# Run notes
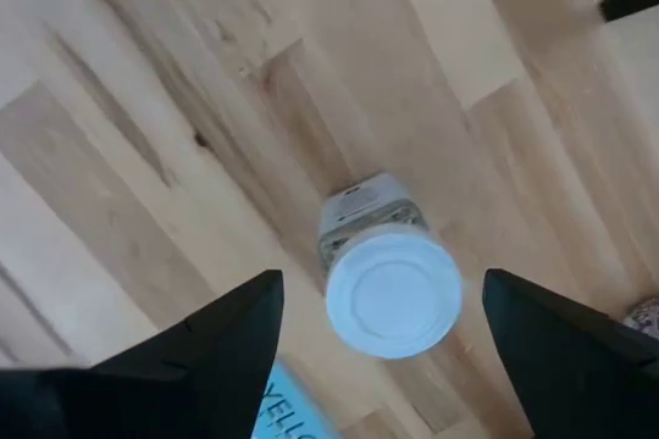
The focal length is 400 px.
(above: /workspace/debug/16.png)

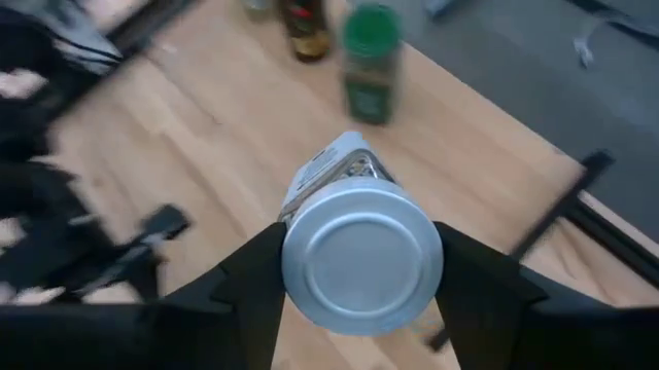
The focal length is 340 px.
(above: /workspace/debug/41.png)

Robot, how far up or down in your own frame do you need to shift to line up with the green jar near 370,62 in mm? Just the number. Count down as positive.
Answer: -52
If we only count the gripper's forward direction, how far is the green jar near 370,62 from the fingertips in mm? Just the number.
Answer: 156
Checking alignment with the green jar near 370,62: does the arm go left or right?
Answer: right
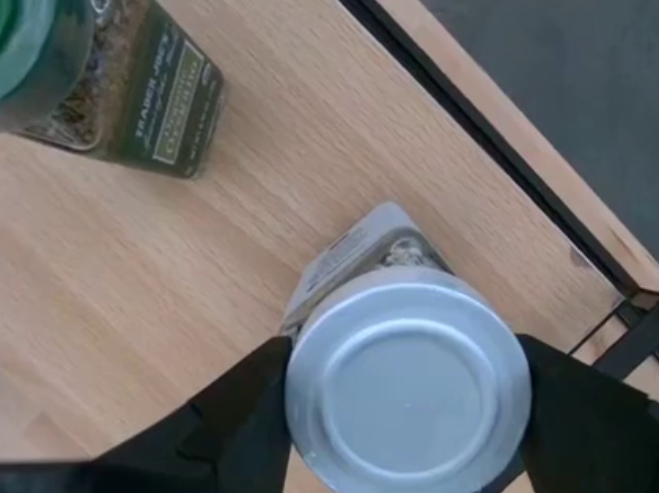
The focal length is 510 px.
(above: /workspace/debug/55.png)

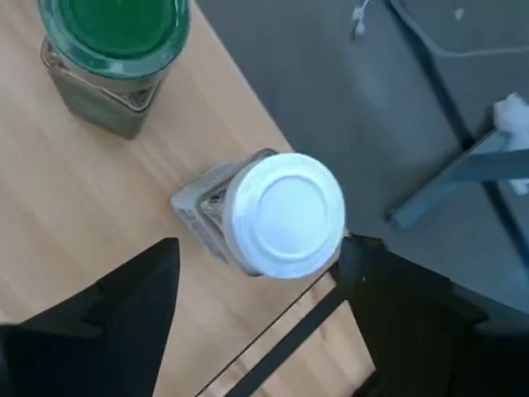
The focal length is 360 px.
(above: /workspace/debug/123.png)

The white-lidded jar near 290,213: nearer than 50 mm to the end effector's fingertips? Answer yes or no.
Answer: Yes.
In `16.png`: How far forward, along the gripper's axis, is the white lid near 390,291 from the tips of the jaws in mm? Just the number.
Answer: 16
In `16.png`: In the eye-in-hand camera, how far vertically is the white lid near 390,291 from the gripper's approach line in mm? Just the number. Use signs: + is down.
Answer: 12
